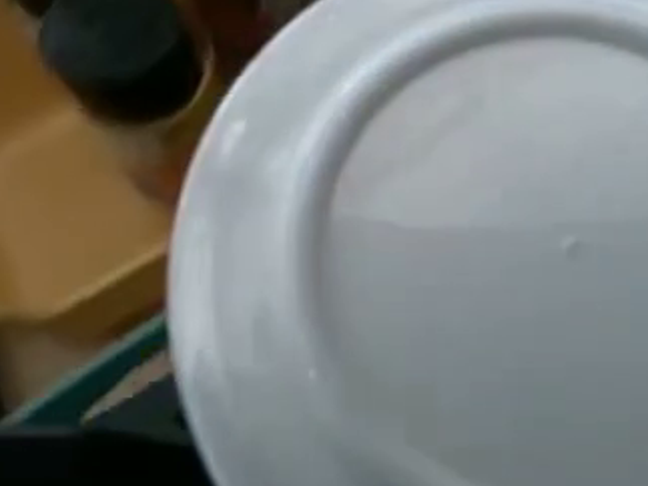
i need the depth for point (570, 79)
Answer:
approx. 5.8 centimeters
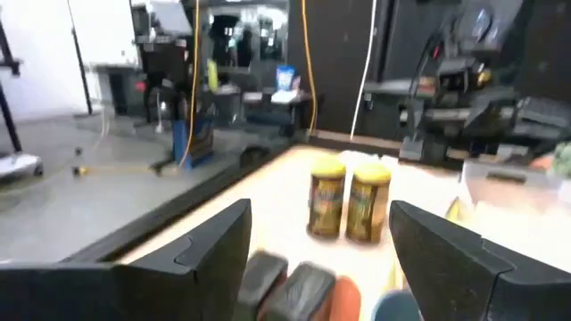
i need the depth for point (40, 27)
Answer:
approx. 353.9 centimeters
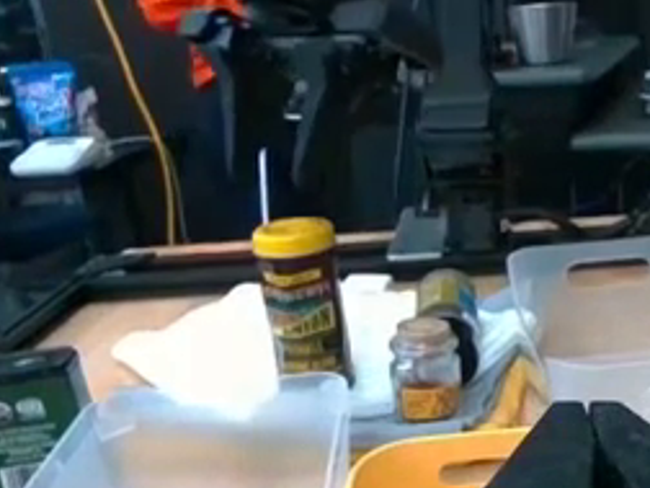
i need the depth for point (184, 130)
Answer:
approx. 267.1 centimeters
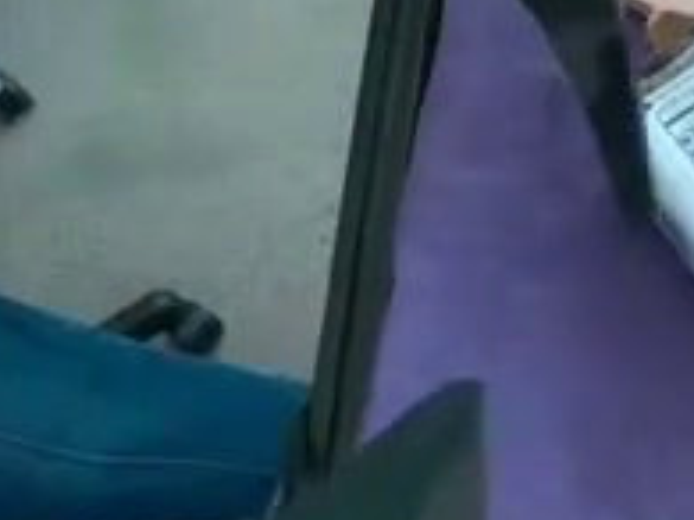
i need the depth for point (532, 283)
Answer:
approx. 31.7 centimeters
